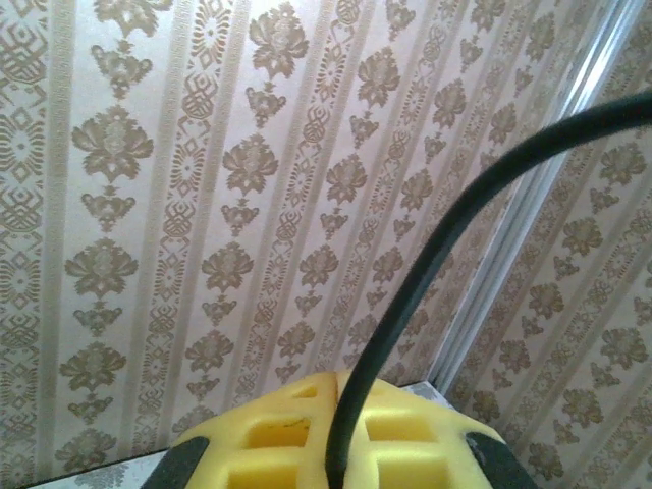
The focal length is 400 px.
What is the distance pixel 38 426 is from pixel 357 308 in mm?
459

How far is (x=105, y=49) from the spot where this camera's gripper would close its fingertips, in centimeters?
37.1

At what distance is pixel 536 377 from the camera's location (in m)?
0.761

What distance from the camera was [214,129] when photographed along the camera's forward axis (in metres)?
0.416

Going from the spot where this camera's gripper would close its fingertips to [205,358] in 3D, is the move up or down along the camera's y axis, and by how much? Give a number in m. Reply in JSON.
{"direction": "down", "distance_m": 0.123}

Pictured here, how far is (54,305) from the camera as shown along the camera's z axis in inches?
16.21

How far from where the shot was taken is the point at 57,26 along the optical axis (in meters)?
0.314

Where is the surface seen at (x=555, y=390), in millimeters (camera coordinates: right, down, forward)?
(420, 270, 730)

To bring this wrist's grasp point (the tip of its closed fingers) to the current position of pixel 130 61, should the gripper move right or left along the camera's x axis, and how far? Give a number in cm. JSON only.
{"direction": "left", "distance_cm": 17.9}

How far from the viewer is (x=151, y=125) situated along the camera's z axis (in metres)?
0.383

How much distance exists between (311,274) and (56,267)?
12.34 inches

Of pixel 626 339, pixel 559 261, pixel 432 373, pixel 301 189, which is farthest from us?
pixel 432 373

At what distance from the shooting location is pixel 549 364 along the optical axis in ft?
2.433

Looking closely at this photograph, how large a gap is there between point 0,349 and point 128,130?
0.865 feet

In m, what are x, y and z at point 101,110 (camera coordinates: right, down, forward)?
(-0.206, -0.122, 0.356)

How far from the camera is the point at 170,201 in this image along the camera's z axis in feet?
1.400

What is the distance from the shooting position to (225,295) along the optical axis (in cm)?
52.3

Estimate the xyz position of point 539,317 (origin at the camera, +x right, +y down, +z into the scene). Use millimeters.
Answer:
(405, 139, 760)

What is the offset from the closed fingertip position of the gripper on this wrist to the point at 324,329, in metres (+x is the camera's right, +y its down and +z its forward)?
(-0.010, 0.106, 0.565)

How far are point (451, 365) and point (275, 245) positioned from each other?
22.80 inches

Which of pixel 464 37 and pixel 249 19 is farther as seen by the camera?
pixel 464 37

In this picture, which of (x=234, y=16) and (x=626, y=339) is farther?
(x=626, y=339)

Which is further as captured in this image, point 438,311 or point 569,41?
point 438,311

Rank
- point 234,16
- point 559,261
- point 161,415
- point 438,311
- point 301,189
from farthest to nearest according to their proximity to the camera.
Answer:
point 438,311 > point 559,261 > point 161,415 > point 301,189 > point 234,16

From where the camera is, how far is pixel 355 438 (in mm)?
64

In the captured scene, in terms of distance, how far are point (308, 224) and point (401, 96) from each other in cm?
21.1

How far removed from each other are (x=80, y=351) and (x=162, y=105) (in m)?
0.294
